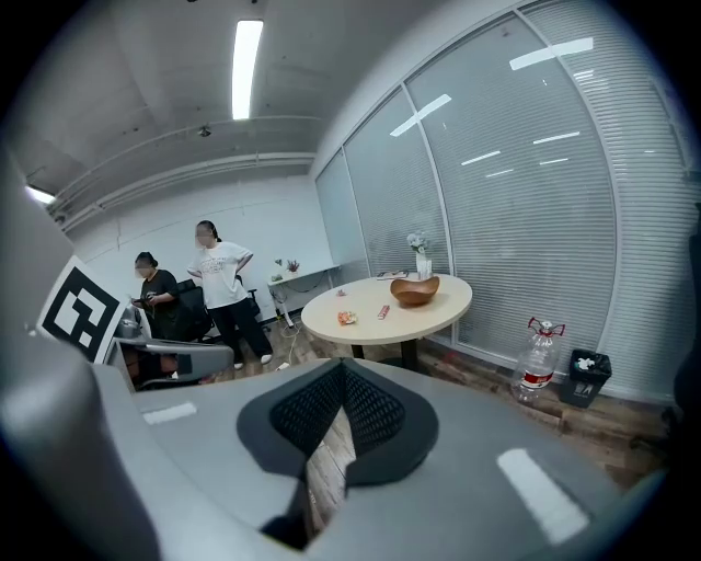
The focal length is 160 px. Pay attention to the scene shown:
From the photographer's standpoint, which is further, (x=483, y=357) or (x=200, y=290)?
(x=200, y=290)

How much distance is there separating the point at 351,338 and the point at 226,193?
3125mm

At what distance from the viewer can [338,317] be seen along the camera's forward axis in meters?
0.685

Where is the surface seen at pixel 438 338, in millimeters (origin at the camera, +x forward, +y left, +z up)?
(1416, -869, -582)

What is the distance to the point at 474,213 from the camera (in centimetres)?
89.5

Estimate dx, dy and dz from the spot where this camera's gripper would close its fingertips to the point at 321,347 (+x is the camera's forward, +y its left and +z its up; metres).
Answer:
(1.679, 0.291, -0.751)

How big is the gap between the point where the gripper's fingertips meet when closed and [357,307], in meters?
0.753

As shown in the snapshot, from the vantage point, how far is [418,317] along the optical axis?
60.5 cm

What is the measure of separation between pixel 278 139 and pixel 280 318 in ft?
10.515

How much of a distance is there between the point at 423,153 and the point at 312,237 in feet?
7.217

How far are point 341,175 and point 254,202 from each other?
1570 mm

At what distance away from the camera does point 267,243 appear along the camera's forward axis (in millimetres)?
2604

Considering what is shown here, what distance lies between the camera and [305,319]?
82.4 cm

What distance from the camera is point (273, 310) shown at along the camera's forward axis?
8.815 feet

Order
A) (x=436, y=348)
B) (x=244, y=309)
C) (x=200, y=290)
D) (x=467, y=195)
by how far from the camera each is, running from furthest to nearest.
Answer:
(x=200, y=290)
(x=244, y=309)
(x=436, y=348)
(x=467, y=195)

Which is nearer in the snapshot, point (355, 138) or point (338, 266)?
point (355, 138)

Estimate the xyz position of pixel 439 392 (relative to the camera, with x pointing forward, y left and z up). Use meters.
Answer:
(0.061, -0.042, -0.053)

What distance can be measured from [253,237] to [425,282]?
269.8cm

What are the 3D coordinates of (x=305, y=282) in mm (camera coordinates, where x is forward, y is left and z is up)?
(2754, 723, -84)

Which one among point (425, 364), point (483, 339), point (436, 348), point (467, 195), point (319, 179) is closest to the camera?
point (467, 195)

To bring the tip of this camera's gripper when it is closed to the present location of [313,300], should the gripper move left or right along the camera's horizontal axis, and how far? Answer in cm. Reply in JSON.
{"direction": "left", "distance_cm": 22.8}

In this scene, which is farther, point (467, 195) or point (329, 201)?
point (329, 201)

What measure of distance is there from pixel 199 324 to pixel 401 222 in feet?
10.179

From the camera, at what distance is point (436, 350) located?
1356 mm

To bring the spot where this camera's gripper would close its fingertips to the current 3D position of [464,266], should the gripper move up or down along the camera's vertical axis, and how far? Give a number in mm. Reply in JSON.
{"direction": "up", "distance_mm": 129}

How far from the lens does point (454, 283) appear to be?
0.863 meters

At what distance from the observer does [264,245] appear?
258.6cm
